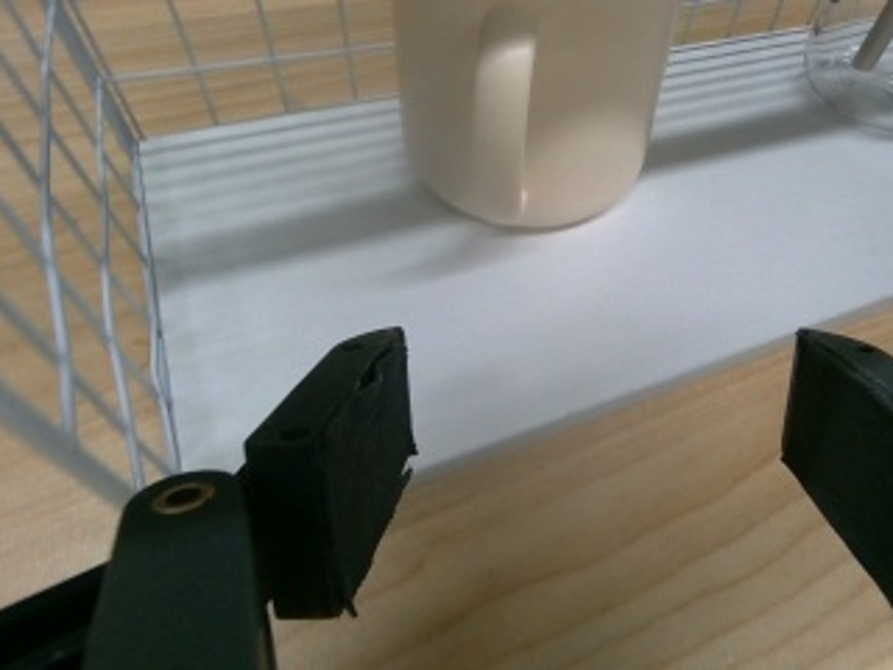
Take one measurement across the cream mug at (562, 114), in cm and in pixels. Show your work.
Real span ~ 7.7 cm
Edges: (403, 114), (654, 114)
Span in pixels = 654 - 403 = 251 px
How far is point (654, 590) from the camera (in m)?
0.156
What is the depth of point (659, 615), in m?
0.152
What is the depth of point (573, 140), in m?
0.174
